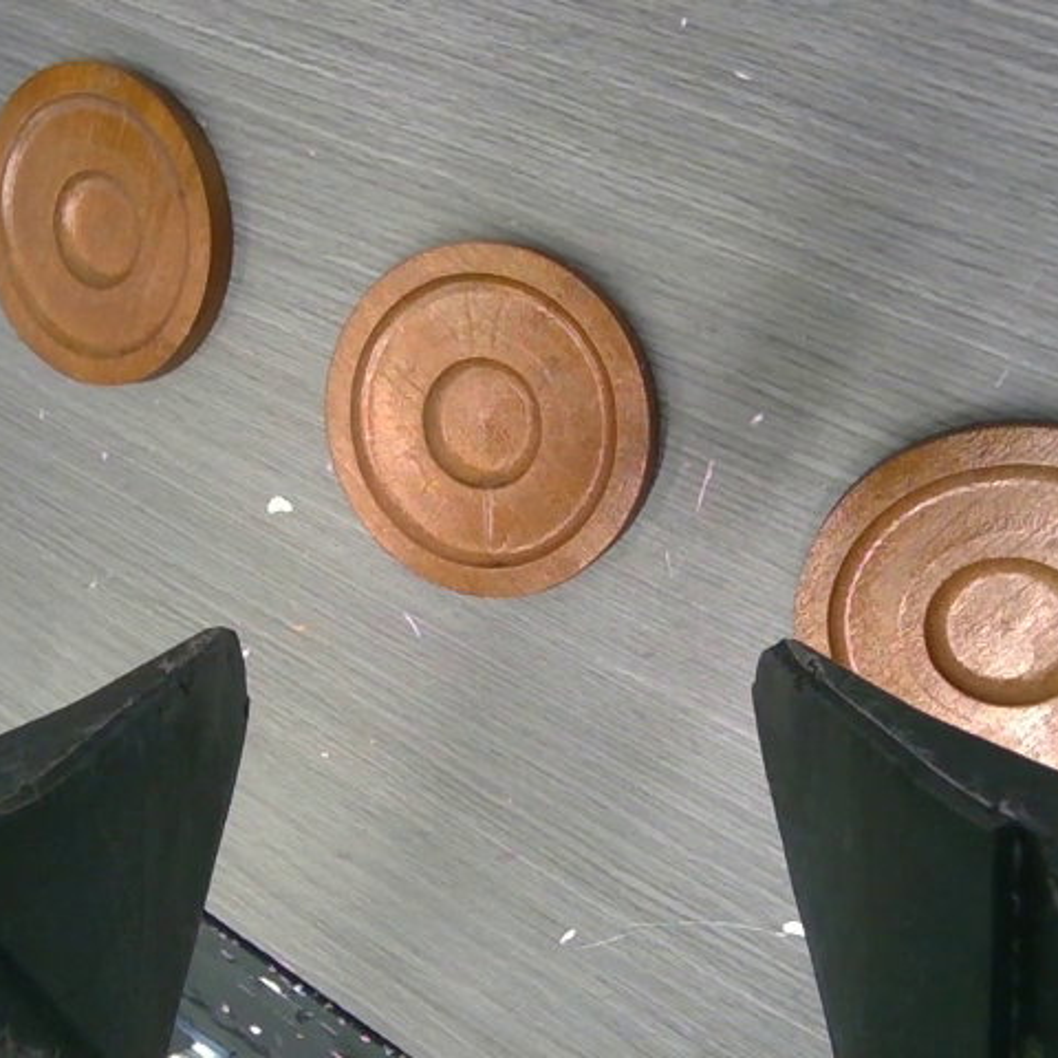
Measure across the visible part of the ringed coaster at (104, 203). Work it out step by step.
Actual size ≈ 10.7 cm
Edges: (104, 65), (104, 382)
Size in pixels = 382 − 65 = 317 px
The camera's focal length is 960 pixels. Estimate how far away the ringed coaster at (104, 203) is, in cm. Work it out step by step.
Depth = focal length × actual size / size in pixels = 960 × 10.7 / 317 = 32.4 cm
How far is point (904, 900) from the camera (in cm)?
9.3
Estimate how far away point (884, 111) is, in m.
0.240
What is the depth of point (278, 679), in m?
0.365
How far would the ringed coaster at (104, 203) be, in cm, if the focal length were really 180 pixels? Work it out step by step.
Depth = focal length × actual size / size in pixels = 180 × 10.7 / 317 = 6.1 cm
